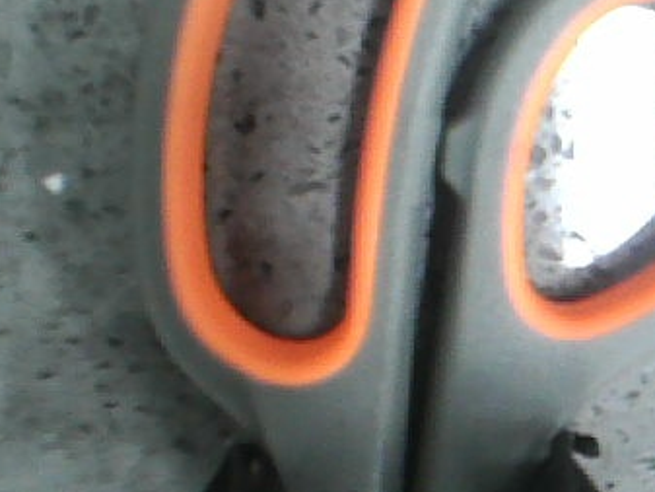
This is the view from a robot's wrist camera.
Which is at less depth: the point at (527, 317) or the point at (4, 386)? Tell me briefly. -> That would be the point at (527, 317).
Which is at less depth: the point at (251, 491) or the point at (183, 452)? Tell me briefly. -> That would be the point at (251, 491).
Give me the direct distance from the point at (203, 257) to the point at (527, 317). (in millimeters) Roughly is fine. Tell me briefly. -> Around 38 mm, point to point.
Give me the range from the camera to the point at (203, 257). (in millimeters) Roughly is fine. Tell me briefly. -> Roughly 113 mm.
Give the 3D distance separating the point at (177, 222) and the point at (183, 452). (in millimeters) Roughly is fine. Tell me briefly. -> It's about 36 mm.
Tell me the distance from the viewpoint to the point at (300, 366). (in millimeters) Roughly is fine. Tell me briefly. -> 111 mm, roughly.
